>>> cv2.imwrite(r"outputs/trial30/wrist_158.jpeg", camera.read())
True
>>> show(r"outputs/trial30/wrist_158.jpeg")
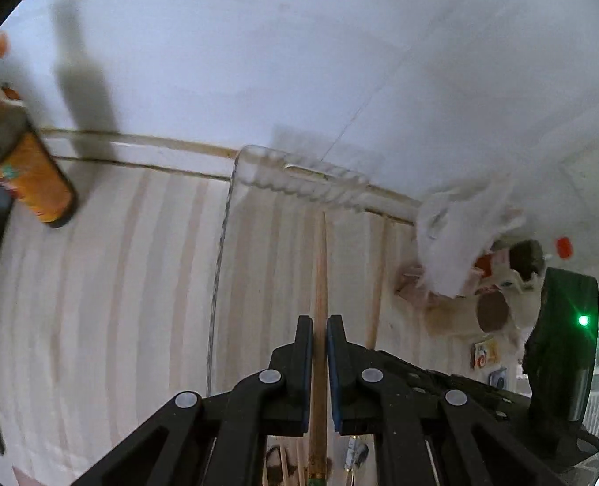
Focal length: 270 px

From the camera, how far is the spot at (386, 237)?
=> 37.8 centimetres
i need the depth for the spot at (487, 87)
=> 15.5 centimetres
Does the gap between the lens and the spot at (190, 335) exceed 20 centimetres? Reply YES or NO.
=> YES
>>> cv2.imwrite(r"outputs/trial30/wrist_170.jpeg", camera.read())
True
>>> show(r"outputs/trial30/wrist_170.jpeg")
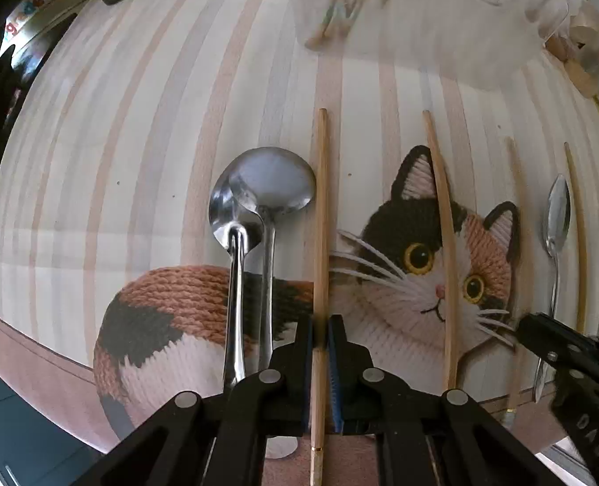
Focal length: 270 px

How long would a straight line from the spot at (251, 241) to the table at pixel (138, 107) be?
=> 12.5 centimetres
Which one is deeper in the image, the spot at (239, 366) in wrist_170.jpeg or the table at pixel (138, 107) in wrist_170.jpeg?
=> the table at pixel (138, 107) in wrist_170.jpeg
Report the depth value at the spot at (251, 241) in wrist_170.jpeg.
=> 11.9 centimetres
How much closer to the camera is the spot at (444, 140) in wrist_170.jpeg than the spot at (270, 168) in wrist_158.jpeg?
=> 18.0 centimetres
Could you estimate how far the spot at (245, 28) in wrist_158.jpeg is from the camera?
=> 14.4 centimetres
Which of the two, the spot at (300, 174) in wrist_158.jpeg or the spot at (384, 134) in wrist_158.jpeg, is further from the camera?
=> the spot at (300, 174) in wrist_158.jpeg
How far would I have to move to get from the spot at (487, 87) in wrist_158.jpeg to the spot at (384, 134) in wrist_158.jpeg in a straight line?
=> 11.5 centimetres
